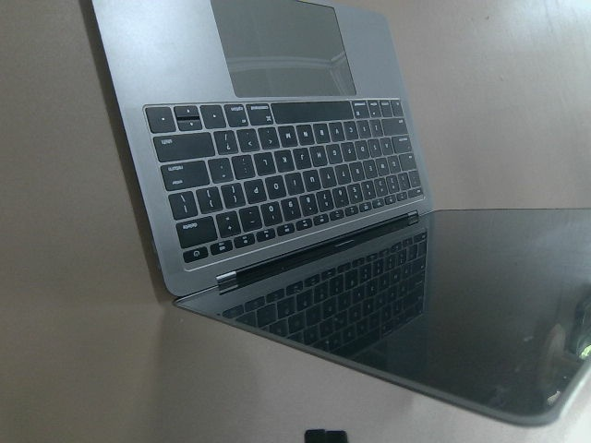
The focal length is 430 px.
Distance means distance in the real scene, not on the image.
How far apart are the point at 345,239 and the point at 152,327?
6.83 inches

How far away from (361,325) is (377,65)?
32.1cm

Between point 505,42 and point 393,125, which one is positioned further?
point 505,42

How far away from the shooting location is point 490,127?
590 millimetres

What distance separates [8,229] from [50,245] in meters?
0.021

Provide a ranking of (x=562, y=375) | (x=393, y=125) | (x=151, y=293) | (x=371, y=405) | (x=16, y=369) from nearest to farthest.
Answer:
1. (x=562, y=375)
2. (x=16, y=369)
3. (x=151, y=293)
4. (x=371, y=405)
5. (x=393, y=125)

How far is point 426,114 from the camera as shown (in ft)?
1.603

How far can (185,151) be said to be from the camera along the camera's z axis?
0.279 metres

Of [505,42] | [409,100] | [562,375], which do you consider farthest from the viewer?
[505,42]

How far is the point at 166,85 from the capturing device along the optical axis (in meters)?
0.278

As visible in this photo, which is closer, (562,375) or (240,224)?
(562,375)

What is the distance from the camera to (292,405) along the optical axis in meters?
0.314

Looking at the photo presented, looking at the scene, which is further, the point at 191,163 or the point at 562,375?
the point at 191,163

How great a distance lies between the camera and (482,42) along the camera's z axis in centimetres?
61.5

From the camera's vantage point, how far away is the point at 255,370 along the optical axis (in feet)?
0.980

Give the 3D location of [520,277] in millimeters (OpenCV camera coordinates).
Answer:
(110, 26, 211)

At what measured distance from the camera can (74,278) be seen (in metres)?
0.234

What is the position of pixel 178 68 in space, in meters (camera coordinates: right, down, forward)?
(-0.078, -0.103, 0.285)

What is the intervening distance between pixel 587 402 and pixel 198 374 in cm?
68.1

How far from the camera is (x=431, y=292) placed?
208 mm

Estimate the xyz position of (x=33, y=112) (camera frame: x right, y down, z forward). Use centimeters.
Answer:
(-14.3, -6.1, 23.3)

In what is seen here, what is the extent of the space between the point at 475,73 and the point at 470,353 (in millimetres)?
538
